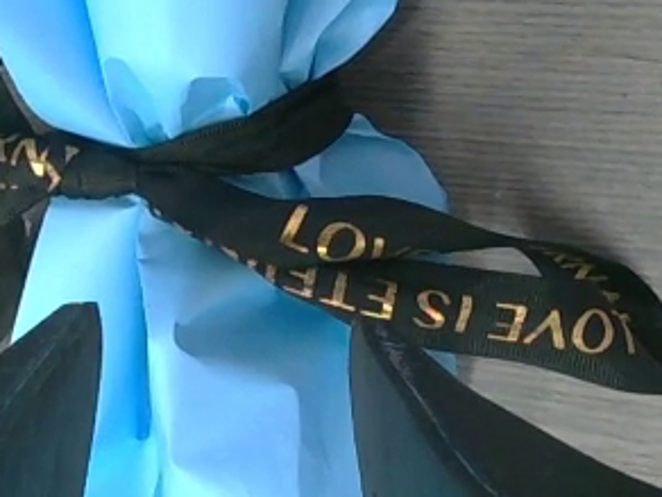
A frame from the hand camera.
Comparing pixel <488, 439> with pixel <193, 287>, the object at greater depth is pixel <193, 287>.
Given pixel <255, 257> and pixel <617, 91>, the farther one from the lens is pixel <617, 91>.
The scene depth at pixel <35, 371> is 108 mm.
